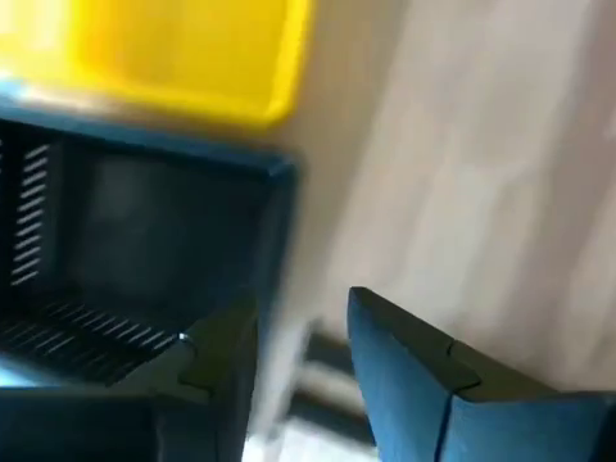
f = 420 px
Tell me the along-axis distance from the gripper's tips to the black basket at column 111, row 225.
0.277 m.
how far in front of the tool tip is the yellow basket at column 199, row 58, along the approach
0.283 m.
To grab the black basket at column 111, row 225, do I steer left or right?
Left.
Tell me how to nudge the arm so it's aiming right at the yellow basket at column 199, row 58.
0.073 m left, 0.076 m up.
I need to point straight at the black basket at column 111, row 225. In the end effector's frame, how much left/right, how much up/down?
0.165 m left, 0.070 m down.
